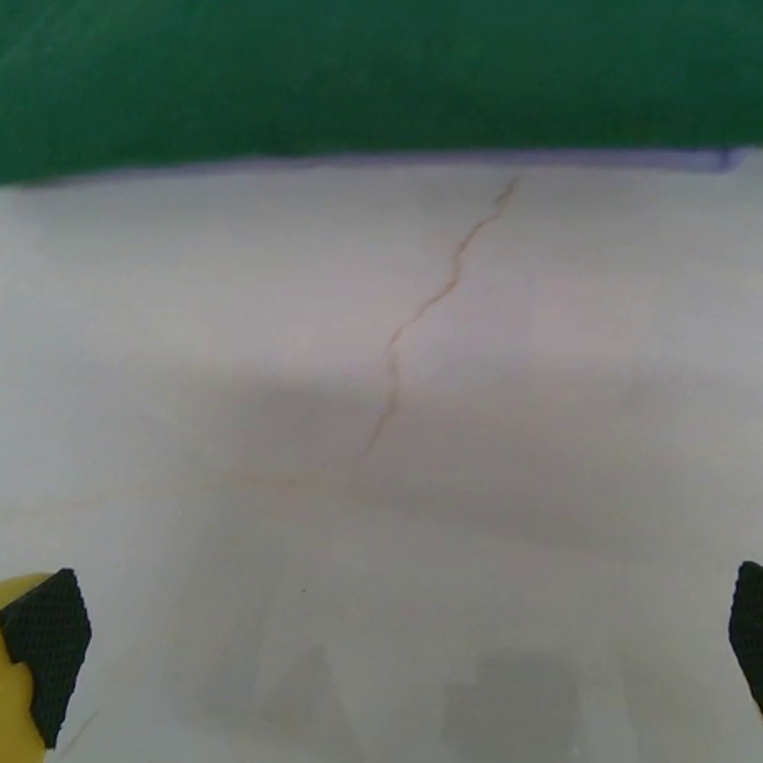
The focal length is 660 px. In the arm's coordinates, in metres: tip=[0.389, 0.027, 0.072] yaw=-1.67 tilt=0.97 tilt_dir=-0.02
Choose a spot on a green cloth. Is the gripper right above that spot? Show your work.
Green cloth: pixel (104, 65)
Where the gripper would land: (436, 648)
Gap right in the picture: about -0.084 m
Gap up in the picture: about 0.147 m
Picture right, in the arm's axes = (cos(yaw), sin(yaw)) = (cos(-1.67), sin(-1.67)) = (-0.099, -0.995)
Picture up, in the arm's axes = (-sin(yaw), cos(yaw)) = (0.995, -0.099)
Move = gap right * picture right + gap up * picture up = -0.084 * (-0.099, -0.995) + 0.147 * (0.995, -0.099) = (0.155, 0.069) m
Goal = tip + move = (0.389, 0.027) + (0.155, 0.069) = (0.544, 0.096) m
Distance to move = sqrt(0.155^2 + 0.069^2) = 0.170 m
Lined up (within 0.02 m)? 0.170 >= 0.02, so no
